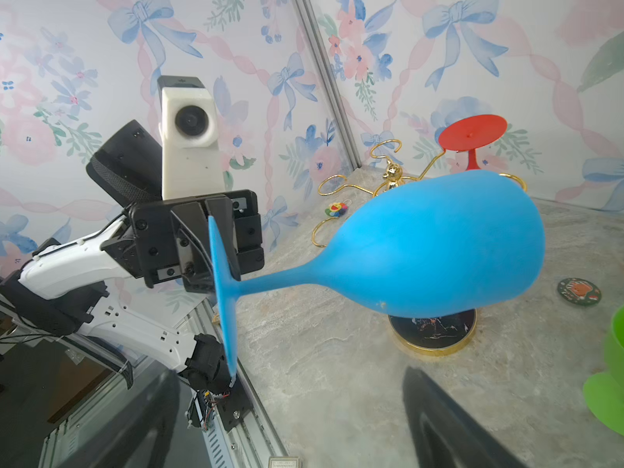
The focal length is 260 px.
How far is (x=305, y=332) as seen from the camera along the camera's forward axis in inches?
24.35

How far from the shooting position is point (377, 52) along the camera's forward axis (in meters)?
0.699

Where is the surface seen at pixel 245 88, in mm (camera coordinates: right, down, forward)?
(-191, -382, 722)

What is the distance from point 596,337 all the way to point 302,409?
481 millimetres

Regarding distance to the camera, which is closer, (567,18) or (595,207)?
(567,18)

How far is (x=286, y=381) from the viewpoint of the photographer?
556 millimetres

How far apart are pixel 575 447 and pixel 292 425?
403 mm

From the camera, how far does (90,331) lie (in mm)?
414

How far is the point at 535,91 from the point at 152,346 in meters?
0.843

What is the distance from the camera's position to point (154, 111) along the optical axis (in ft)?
1.967

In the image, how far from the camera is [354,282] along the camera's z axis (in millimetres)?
137

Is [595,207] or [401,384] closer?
[401,384]

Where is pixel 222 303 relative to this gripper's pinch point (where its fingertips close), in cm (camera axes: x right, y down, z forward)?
(-2.8, -2.4, 1.0)

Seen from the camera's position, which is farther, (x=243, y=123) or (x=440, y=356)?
(x=243, y=123)

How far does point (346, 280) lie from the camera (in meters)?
0.138

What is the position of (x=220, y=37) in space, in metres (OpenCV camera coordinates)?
(-0.235, -0.467, 0.646)

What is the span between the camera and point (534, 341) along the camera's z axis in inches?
17.70

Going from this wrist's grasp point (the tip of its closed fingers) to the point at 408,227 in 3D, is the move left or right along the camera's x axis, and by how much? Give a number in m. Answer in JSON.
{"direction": "right", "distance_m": 0.055}

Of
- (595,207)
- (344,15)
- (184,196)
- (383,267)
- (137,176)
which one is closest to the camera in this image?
(383,267)

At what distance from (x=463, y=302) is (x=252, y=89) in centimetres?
77.2

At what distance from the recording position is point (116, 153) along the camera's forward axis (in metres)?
0.220

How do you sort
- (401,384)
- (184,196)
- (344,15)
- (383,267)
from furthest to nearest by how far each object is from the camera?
1. (344,15)
2. (401,384)
3. (184,196)
4. (383,267)

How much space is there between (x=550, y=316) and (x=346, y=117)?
29.38 inches

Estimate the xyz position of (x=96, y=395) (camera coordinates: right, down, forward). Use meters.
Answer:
(-0.650, 0.456, 0.735)

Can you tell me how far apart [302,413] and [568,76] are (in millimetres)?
731

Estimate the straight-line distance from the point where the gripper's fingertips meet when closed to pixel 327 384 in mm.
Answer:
485

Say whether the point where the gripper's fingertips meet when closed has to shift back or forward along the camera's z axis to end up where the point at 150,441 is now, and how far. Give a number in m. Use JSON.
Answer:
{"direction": "back", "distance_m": 0.021}
